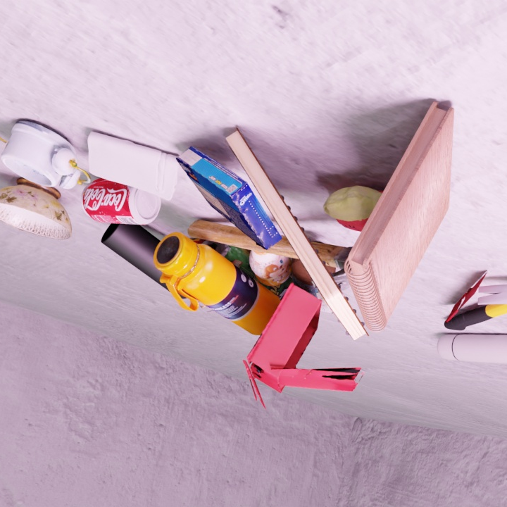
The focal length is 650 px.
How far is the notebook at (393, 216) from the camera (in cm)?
62.1
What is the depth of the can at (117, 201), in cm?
91.0
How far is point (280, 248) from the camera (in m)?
0.88
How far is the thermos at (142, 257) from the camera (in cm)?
110.6
